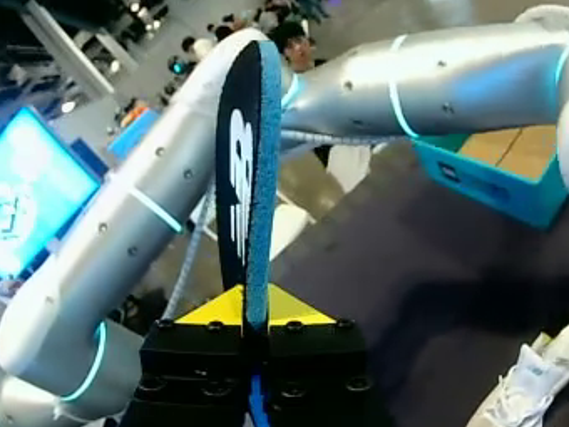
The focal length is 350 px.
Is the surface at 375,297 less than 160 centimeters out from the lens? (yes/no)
yes
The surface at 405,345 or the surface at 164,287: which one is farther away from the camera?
The surface at 164,287 is the more distant one.
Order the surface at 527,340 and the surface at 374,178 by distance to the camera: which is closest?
the surface at 527,340
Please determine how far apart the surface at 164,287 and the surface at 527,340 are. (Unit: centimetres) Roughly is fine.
Around 324 centimeters, point to point.
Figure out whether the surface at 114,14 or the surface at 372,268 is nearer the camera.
The surface at 372,268 is the nearer one.
